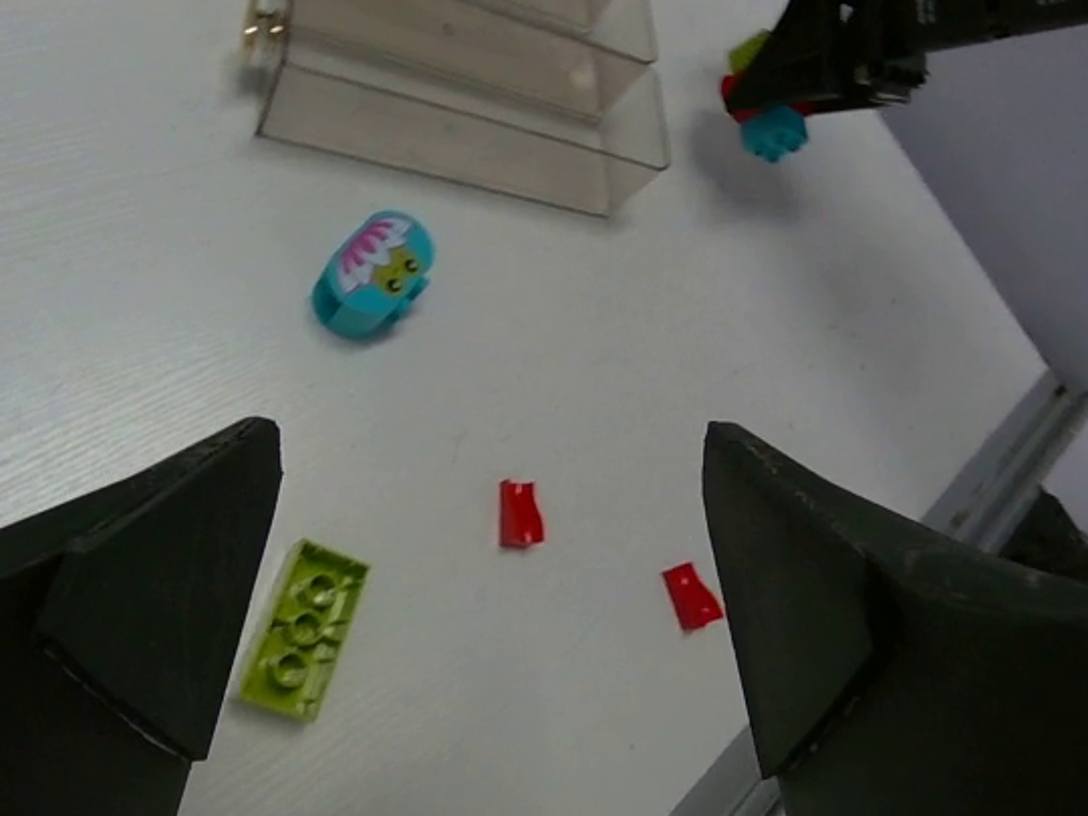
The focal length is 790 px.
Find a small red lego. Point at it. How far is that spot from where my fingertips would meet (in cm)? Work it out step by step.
Where the fingertips would meet: at (486, 439), depth ~ 14.9 cm
Small red lego: at (518, 512), depth ~ 38.8 cm
Ahead = object depth - fingertip depth = 38.8 - 14.9 = 23.9 cm
Right of the fingertips ~ 0.7 cm
Down from the fingertips ~ 6.3 cm
Total distance = sqrt(ahead**2 + right**2 + down**2) = sqrt(23.9**2 + 0.7**2 + 6.3**2) = 24.7 cm
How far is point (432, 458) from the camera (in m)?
0.390
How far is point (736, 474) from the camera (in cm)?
12.5
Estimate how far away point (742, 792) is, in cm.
40.1
